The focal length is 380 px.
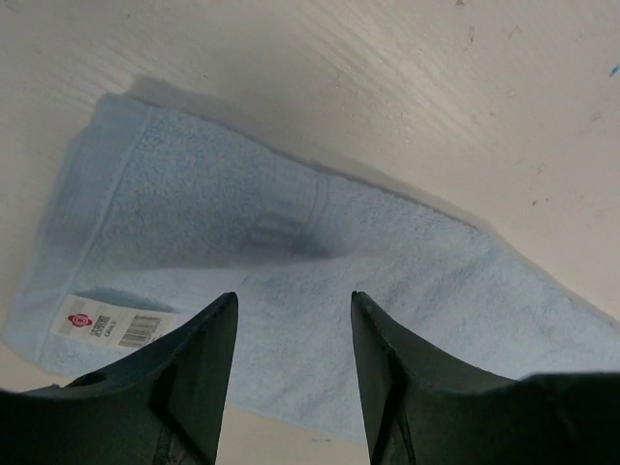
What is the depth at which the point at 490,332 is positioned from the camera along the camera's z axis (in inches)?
8.94

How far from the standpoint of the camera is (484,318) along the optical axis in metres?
0.220

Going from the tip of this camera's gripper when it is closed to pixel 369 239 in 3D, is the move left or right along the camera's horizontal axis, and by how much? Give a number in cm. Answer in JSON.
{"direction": "right", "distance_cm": 3.4}

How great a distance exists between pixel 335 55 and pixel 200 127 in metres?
0.059

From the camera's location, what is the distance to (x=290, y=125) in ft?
0.501

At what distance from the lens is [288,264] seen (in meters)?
0.185

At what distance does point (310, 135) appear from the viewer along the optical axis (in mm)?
156

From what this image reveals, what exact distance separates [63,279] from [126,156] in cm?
7.1

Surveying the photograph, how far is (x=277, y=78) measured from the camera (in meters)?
0.143

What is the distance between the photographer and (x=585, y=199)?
0.614 feet

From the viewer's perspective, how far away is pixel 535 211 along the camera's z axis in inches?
7.37

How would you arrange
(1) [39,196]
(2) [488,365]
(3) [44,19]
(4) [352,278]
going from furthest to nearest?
(2) [488,365] > (4) [352,278] > (1) [39,196] > (3) [44,19]

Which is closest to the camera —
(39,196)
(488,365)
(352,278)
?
(39,196)

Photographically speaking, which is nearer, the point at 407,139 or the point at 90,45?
the point at 90,45

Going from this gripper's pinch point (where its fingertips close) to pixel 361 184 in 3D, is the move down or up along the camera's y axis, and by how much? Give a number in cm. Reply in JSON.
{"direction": "up", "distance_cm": 4.7}

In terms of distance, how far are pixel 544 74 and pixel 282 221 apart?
0.416 feet

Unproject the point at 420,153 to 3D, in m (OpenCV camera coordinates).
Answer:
(0.046, -0.036, 0.165)

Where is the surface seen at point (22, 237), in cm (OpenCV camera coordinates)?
(-12.8, 0.1, 16.2)

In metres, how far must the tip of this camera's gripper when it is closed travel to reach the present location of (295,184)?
0.050

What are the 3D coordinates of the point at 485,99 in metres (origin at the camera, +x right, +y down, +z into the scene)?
(0.071, -0.057, 0.157)

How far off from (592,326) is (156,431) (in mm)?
265

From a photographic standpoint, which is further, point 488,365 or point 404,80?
point 488,365

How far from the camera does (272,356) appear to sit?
0.215 m

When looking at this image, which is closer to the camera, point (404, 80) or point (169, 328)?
point (404, 80)

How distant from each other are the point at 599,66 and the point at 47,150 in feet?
0.741

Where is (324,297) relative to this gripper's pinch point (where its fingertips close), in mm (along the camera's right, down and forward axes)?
(12, 8, 50)

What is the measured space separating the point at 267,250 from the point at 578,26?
0.517ft
